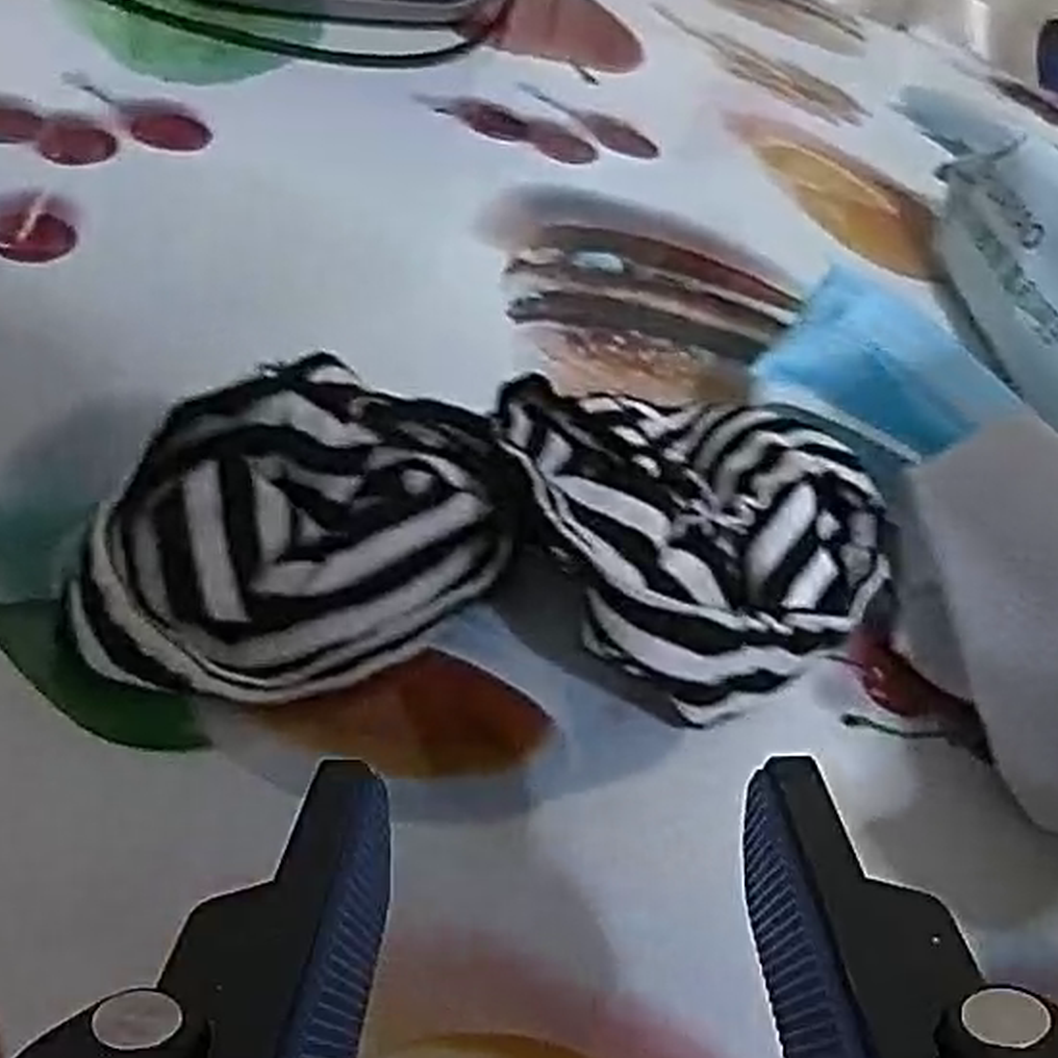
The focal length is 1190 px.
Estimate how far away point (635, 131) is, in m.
0.360
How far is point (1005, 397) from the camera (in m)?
0.250
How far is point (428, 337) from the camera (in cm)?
25.4
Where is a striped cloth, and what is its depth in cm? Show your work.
Location: (468, 535)
Opposite edges: (70, 623), (499, 451)
Span in the image = √((499 - 70)² + (623 - 451)²) = 462 px
Actual span ≈ 7.3 cm
Distance = focal length · actual span / span in the image = 1190 · 7.3 / 462 = 18.8 cm
